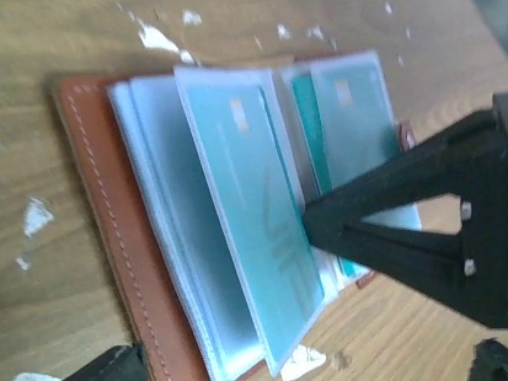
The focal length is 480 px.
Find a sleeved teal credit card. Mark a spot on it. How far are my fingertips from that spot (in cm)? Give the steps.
Where the fingertips would meet: at (305, 373), depth ≈ 9.5 cm
Sleeved teal credit card: at (231, 106), depth ≈ 15.8 cm
Ahead = object depth - fingertip depth = 15.8 - 9.5 = 6.3 cm
Right of the fingertips ≈ -2.4 cm
Down from the fingertips ≈ -6.5 cm
Distance = √(ahead² + right² + down²) = √(6.3² + (-2.4)² + (-6.5)²) = 9.4 cm
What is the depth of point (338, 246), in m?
0.18
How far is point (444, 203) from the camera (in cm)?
29.9
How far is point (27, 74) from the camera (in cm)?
12.6
